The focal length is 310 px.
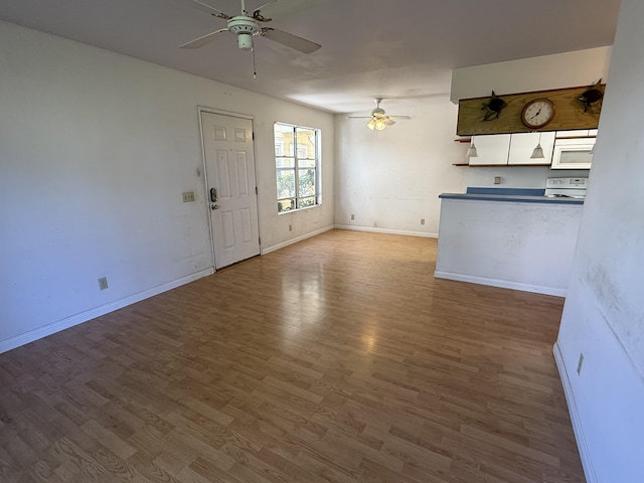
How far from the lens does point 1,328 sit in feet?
8.09

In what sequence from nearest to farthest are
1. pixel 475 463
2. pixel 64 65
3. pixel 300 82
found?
pixel 475 463, pixel 64 65, pixel 300 82

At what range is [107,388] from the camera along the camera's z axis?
6.73ft

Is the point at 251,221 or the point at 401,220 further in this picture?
the point at 401,220

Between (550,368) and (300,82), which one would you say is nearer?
(550,368)

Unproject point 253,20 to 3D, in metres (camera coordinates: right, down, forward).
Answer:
(-0.37, -1.17, 1.62)

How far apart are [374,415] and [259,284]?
2.36m

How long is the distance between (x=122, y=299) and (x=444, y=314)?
333cm

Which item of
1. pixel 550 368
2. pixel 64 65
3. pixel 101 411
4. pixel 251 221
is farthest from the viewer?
pixel 251 221

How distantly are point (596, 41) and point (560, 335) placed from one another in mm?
2596

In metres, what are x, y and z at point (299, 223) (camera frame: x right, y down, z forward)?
(-0.45, -0.35, 6.05)

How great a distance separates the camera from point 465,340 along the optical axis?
2.57 m

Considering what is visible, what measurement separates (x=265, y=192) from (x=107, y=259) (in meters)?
2.51

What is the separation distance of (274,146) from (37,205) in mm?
3269

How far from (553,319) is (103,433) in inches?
145

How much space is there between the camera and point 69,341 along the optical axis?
2.62 meters

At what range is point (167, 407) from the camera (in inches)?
74.3

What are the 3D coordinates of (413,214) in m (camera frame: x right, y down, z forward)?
(1.90, -0.56, 6.37)

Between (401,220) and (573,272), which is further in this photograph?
(401,220)

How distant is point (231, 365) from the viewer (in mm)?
2275

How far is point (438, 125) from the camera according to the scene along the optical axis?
228 inches

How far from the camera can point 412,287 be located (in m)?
3.70

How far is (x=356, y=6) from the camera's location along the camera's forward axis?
2.06 metres
